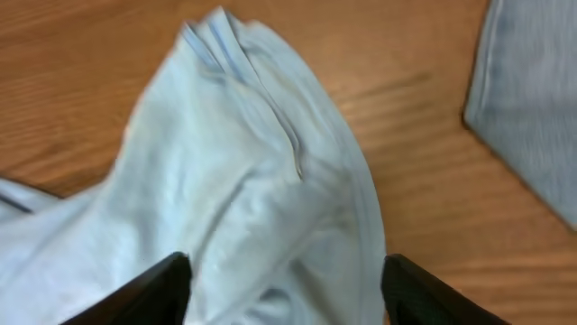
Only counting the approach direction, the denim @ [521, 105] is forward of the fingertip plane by 9.3 cm.
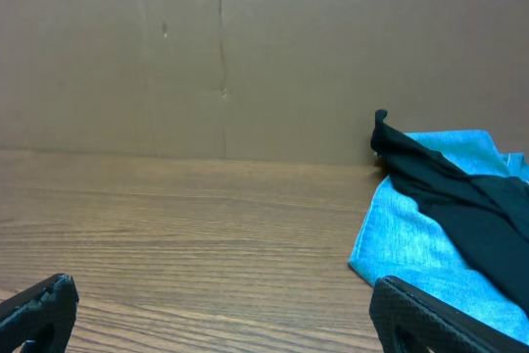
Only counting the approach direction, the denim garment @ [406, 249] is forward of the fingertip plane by 23.2 cm.
